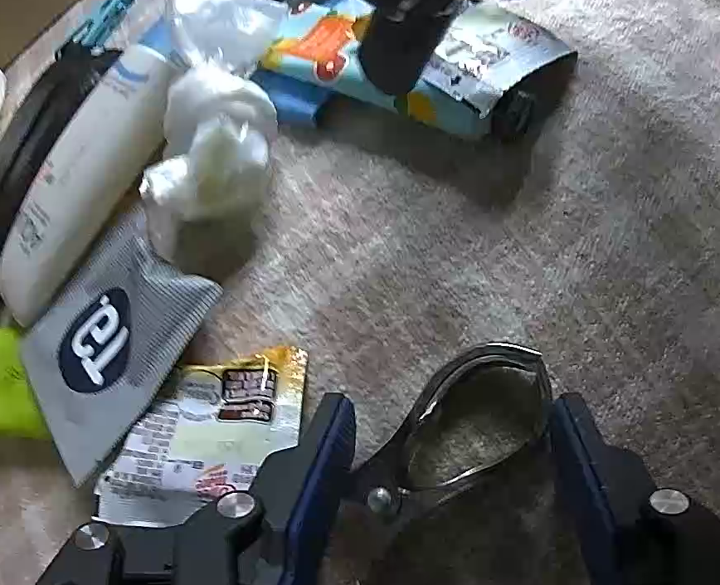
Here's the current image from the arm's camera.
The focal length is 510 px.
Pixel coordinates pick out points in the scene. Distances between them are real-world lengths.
[request] Point [203, 144] to point [486, 565], how far?
[reply] 13.4 centimeters
[request] Point [557, 450] to point [180, 85], how far?
[reply] 14.5 centimeters
[request] Point [123, 202] to point [555, 548], how far?
[reply] 17.4 centimeters
[request] what is distance of point [367, 114] to the camera
[reply] 15.9 centimeters
[request] Find the depth of point [555, 548].
[reply] 10.7 centimeters
[request] i need the depth for point [557, 450]
[reply] 10.2 centimeters
